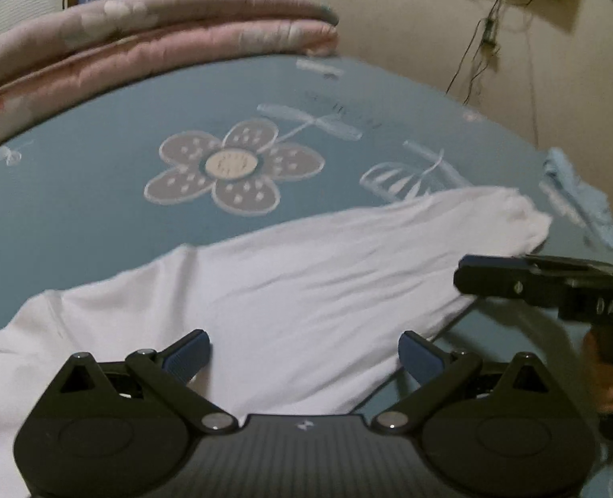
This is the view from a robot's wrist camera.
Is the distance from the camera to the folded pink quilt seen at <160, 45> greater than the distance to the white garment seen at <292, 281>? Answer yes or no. yes
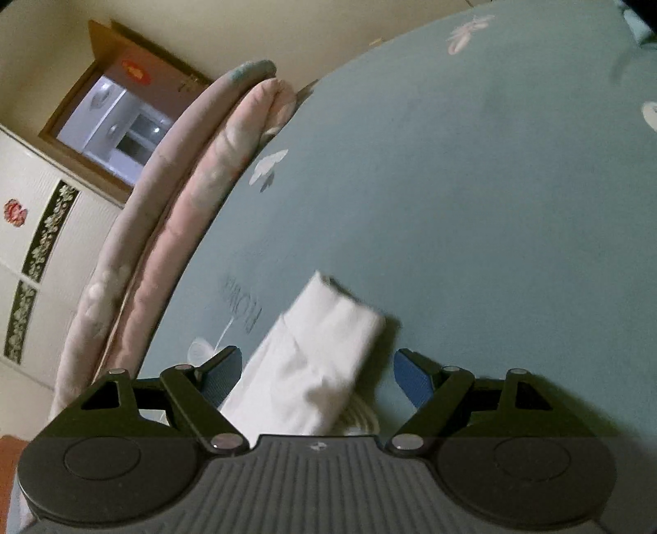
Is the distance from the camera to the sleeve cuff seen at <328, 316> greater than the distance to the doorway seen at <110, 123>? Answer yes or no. no
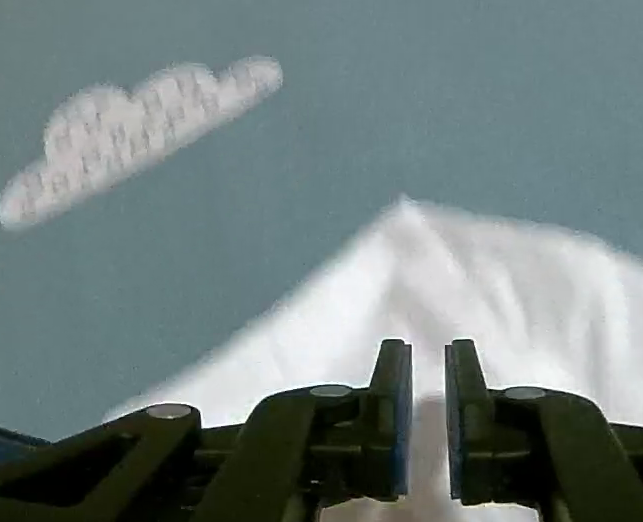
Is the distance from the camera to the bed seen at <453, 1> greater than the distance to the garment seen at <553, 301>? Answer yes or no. yes
